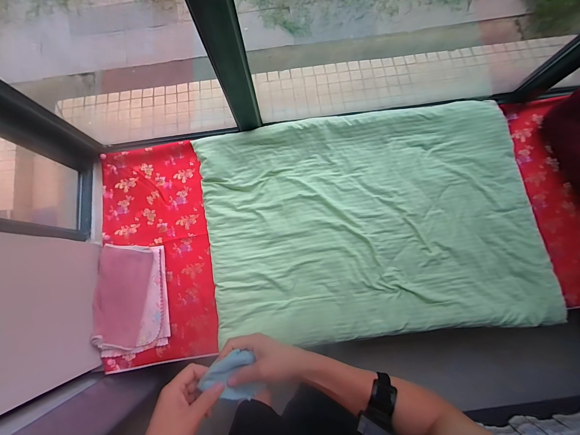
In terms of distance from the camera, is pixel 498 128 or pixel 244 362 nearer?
pixel 244 362

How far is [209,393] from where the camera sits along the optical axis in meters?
0.411

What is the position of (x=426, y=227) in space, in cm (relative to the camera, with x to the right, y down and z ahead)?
(50.6, 3.9, 103.4)

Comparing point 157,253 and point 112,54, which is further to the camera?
point 112,54

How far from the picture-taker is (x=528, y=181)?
1.059 m

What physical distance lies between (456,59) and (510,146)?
50.6 cm

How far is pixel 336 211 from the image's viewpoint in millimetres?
1079

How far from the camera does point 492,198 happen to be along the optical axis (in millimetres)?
1011

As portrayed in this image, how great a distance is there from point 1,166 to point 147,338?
110.6 centimetres

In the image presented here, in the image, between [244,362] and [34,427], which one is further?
[34,427]

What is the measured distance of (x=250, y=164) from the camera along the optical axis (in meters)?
1.072

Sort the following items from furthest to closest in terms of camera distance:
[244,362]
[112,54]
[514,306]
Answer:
[112,54] → [514,306] → [244,362]

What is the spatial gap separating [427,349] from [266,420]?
103.5 cm

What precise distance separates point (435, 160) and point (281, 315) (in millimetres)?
833

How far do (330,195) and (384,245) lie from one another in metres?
0.275

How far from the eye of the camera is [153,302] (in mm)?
1026

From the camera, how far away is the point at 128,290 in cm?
101.7

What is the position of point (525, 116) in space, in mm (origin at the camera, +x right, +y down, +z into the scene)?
(1140, -488, 1345)

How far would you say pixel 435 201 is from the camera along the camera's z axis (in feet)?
3.439

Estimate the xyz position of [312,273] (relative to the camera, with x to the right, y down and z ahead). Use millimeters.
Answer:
(82, 200, 1008)

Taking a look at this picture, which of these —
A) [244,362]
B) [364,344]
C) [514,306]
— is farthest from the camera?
[364,344]

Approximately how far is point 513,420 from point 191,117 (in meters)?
1.731

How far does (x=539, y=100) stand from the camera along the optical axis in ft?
4.519
